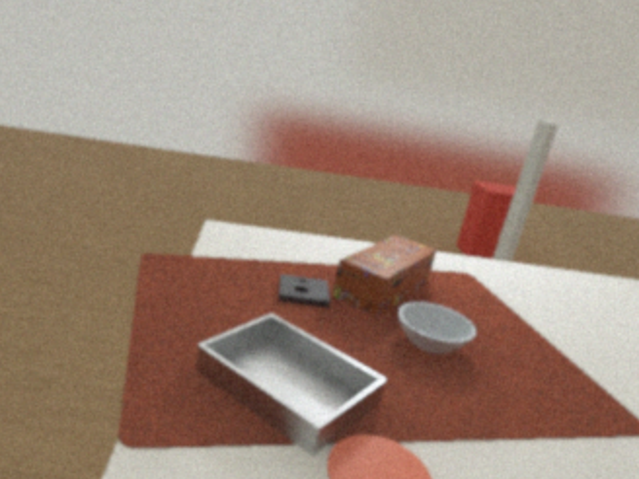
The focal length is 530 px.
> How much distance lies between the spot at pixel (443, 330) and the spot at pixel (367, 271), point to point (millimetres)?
123 mm
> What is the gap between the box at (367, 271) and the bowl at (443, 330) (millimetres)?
31 mm
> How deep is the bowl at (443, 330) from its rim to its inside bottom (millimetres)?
27 mm
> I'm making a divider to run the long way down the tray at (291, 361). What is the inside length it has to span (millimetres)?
148 mm
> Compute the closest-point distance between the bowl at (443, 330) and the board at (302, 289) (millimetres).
93 mm
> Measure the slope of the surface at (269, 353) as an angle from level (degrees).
0 deg
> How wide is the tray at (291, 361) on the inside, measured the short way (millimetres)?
103 mm
